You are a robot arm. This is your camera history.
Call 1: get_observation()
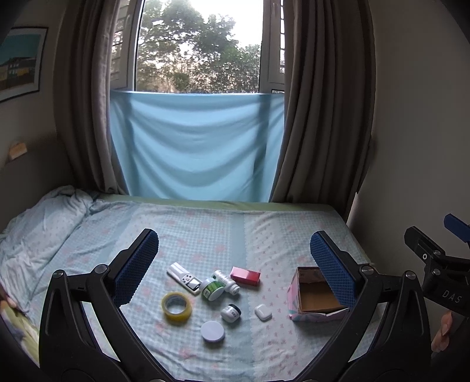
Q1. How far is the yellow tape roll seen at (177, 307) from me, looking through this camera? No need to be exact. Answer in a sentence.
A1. The camera is 19 in from the yellow tape roll seen at (177, 307).

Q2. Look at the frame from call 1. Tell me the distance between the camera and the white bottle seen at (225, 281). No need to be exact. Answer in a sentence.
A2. It's about 22 in away.

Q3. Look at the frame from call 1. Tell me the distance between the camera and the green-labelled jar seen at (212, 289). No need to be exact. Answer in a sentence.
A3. The green-labelled jar seen at (212, 289) sits about 20 in away.

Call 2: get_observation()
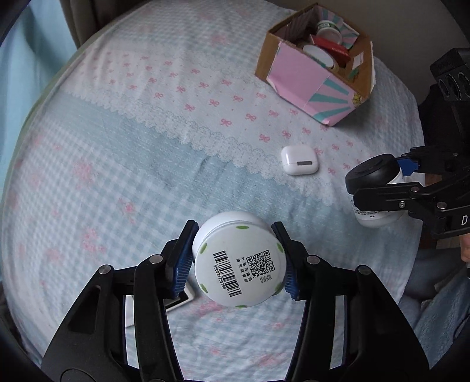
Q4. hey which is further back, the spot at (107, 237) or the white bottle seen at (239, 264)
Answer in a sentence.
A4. The spot at (107, 237) is deeper.

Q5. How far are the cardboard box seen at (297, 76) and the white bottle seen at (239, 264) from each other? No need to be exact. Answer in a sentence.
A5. The distance is about 10 in.

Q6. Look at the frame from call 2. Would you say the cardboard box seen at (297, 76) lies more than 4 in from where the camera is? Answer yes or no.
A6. Yes

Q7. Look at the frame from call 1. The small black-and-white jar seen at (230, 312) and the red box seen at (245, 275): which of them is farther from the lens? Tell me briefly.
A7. the red box

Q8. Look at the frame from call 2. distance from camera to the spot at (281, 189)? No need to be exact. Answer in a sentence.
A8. It's 10 in away.

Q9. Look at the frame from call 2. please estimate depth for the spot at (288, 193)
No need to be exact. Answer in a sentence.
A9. The spot at (288, 193) sits about 10 in away.

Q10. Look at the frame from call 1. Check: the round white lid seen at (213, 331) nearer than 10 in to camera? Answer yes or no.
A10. No

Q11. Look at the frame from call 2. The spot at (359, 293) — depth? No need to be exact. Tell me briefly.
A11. About 2 in from the camera.

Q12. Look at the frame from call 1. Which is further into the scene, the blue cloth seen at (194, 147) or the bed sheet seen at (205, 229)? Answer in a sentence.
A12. The blue cloth is more distant.

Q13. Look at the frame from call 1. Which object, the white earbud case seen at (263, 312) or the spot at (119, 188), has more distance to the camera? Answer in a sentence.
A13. The spot at (119, 188) is deeper.

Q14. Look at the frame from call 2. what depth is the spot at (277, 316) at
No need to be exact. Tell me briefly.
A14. 8 in.

